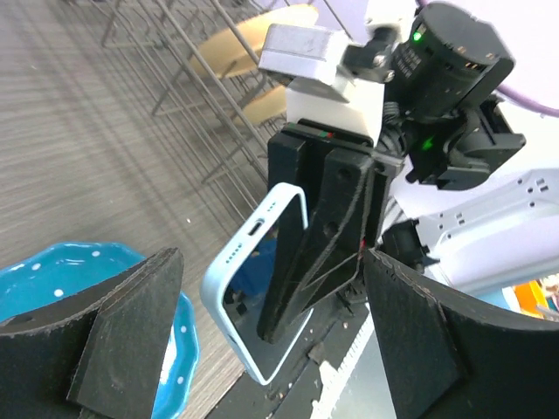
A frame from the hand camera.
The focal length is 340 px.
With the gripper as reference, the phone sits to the left.
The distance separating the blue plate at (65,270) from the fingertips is 26 centimeters.
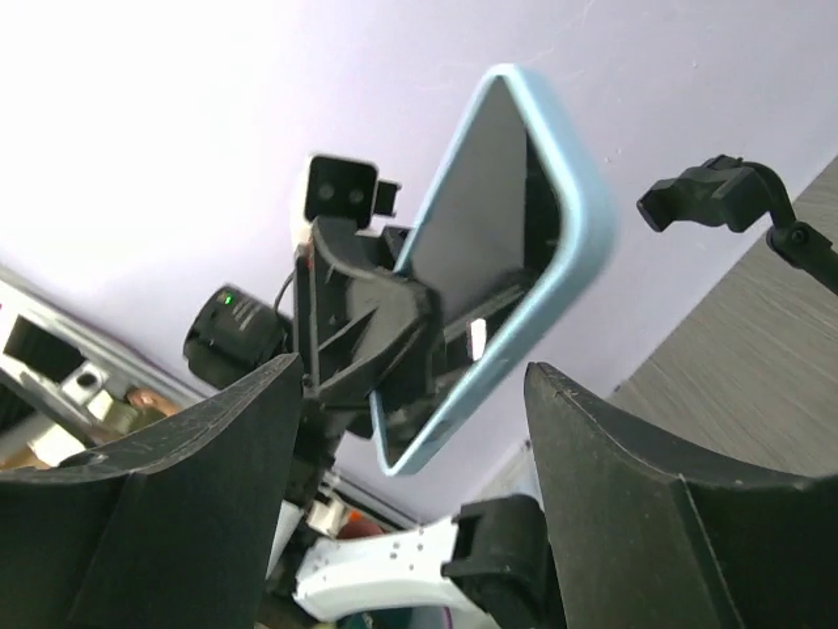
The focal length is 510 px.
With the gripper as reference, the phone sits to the right.
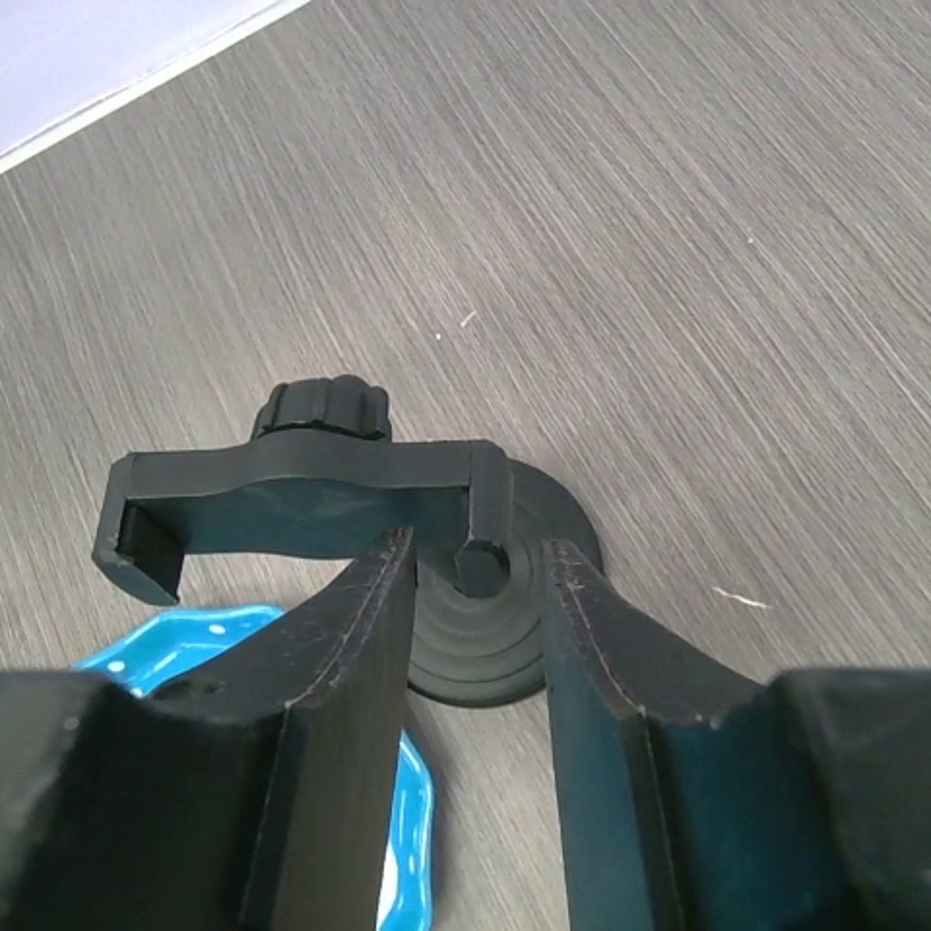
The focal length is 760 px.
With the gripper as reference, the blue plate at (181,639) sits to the left.
